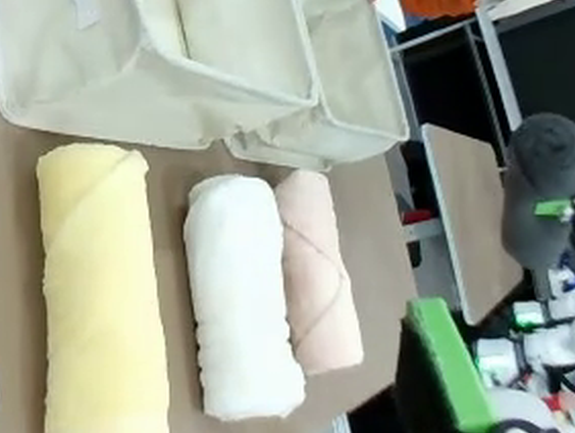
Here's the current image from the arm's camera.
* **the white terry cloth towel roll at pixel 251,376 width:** 76 millimeters
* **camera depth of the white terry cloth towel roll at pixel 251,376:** 570 millimeters
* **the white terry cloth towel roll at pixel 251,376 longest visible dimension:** 203 millimeters
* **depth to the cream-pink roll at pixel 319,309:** 728 millimeters
